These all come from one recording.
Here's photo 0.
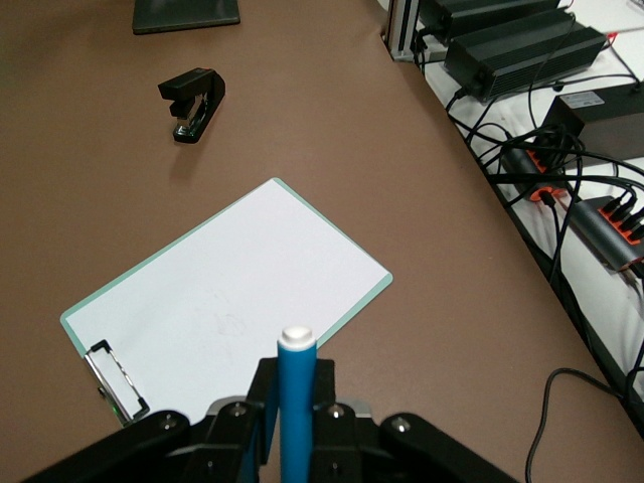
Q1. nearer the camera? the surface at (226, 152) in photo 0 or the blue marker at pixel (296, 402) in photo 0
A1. blue marker at pixel (296, 402) in photo 0

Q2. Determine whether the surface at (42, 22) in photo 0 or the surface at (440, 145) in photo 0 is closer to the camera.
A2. surface at (440, 145) in photo 0

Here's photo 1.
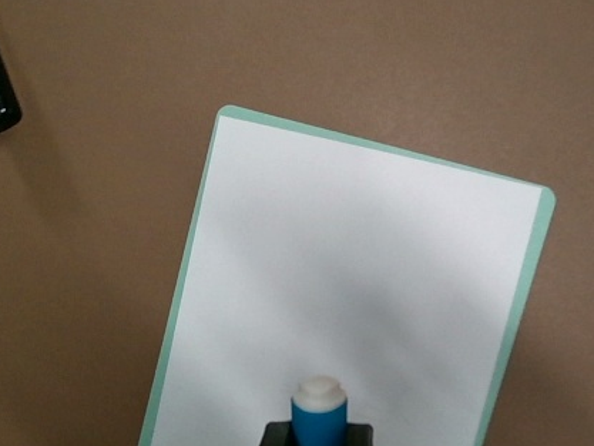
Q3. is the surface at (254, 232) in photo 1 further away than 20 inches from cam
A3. No.

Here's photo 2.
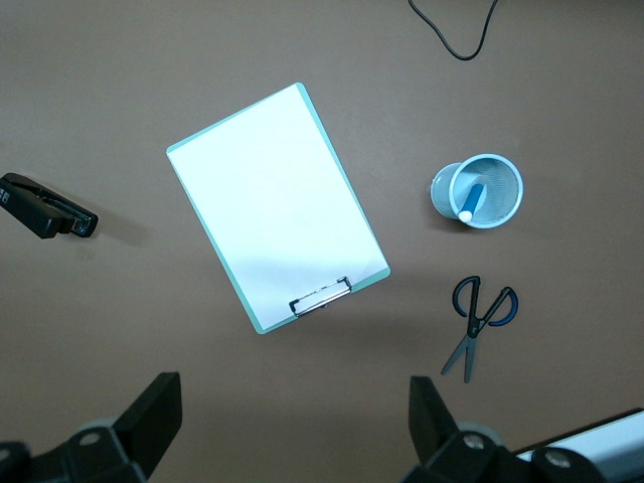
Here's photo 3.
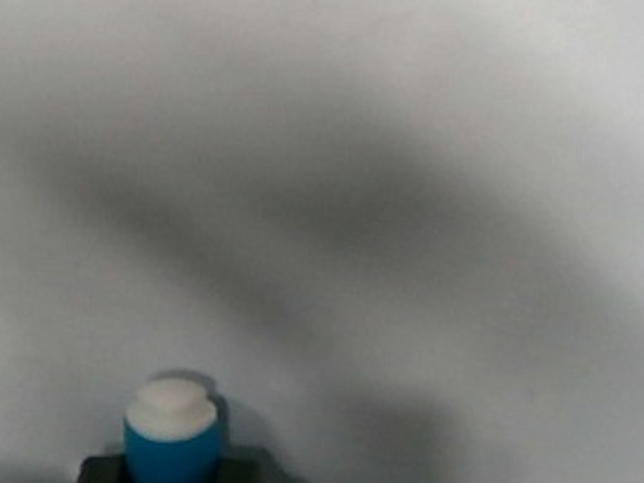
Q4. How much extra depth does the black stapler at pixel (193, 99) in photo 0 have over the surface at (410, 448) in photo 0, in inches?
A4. 18.5

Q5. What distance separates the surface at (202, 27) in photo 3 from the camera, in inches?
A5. 6.0

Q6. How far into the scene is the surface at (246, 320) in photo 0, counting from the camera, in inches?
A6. 16.6

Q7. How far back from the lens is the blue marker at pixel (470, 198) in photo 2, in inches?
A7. 19.3

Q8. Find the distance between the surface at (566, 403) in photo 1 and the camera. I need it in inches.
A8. 12.7

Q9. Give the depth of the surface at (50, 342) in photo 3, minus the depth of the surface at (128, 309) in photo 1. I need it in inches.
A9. -8.9

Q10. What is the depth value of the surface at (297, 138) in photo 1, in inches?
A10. 14.2

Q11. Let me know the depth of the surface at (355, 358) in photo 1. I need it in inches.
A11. 13.8

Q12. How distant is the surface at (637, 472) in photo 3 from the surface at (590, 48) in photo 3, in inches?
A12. 3.0

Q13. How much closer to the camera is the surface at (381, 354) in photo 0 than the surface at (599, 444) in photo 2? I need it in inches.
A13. 6.7

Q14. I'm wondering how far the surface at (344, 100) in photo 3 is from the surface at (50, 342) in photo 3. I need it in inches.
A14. 2.7

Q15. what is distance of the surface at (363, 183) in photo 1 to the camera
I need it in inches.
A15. 13.8

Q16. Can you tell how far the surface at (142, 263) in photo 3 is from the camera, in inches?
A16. 6.4

